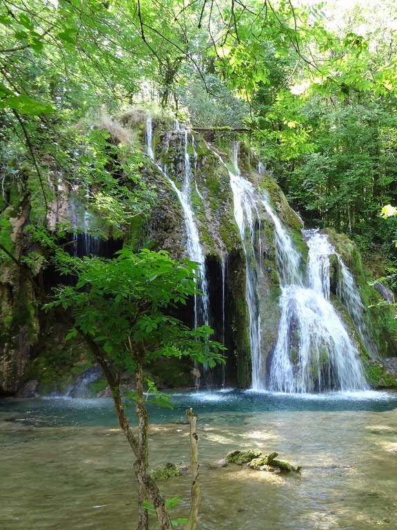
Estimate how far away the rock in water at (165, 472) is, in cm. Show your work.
Edge pixels: (152, 477), (180, 467)
True size: about 30.4 cm
Size in pixels = sqrt((180 - 152)^2 + (477 - 467)^2) = 30 px
Focal length: about 390 px
Distance from the camera = focal length * true size / size in pixels = 390 * 30.4 / 30 = 395.2 cm
